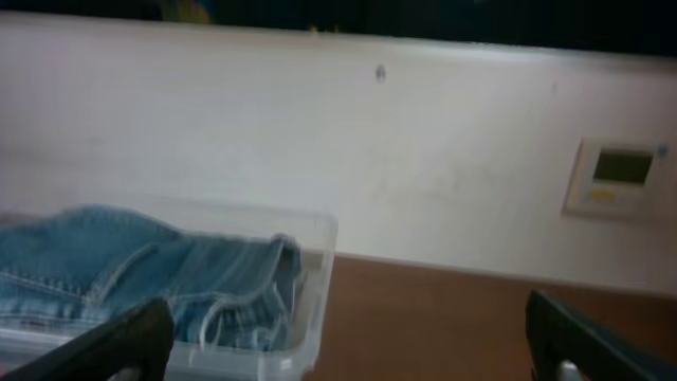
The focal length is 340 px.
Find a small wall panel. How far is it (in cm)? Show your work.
Position in the image: (620, 174)
Edge pixels: (617, 218), (622, 142)
Span in pixels = √((622 - 617)² + (218 - 142)²) = 76 px
True span ≈ 13.1 cm
Depth = focal length · true span / span in pixels = 340 · 13.1 / 76 = 58.6 cm
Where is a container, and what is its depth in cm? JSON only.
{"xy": [312, 307], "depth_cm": 27.0}
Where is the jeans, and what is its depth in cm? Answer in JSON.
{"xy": [126, 264], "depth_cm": 28.9}
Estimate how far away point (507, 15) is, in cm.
56.0
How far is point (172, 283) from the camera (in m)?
0.299
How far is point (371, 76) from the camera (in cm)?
57.7
